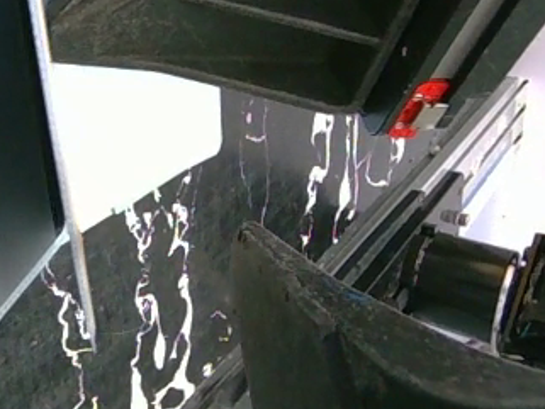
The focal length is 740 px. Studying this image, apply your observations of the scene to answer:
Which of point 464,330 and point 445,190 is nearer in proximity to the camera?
point 464,330

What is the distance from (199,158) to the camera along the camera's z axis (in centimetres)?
26.1

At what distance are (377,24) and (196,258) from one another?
0.137m

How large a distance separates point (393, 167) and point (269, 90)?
0.958 ft

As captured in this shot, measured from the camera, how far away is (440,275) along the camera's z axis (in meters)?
0.507

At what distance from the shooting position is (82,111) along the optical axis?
198 mm

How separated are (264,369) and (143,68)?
0.305 ft

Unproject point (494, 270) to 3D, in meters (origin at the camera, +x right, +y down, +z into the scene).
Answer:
(0.132, 0.039, 0.495)

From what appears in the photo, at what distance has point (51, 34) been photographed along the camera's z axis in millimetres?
171

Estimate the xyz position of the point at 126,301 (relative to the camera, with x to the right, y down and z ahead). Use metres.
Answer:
(-0.050, 0.033, 0.250)

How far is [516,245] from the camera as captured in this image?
0.824 metres

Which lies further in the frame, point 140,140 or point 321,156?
point 321,156

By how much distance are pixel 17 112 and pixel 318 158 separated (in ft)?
0.710

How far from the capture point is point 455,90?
0.594ft

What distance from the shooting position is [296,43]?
0.190 m

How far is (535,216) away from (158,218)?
0.621m

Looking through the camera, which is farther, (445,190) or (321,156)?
(445,190)

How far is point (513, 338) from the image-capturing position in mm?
475

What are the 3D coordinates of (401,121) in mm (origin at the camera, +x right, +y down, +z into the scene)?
(31, -21, 190)

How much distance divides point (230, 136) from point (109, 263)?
0.254ft

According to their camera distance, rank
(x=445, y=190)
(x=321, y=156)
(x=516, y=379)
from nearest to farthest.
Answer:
(x=516, y=379), (x=321, y=156), (x=445, y=190)

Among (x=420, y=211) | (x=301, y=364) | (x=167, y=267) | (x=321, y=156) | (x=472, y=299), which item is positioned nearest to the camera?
(x=301, y=364)

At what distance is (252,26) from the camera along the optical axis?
0.183 metres
